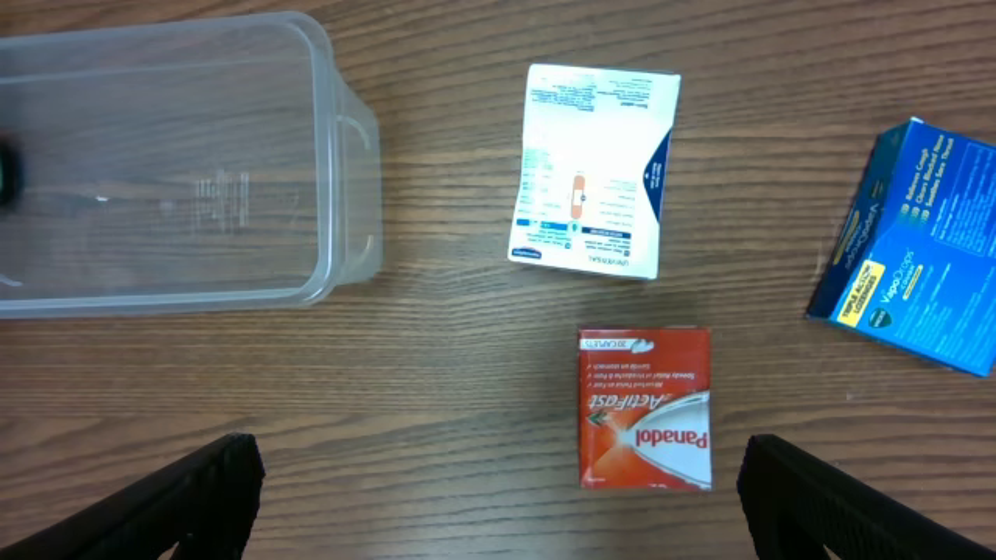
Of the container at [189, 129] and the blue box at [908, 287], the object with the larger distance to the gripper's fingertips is the container.
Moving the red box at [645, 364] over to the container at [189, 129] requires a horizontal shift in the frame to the left.
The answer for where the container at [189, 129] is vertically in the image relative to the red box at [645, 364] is up.
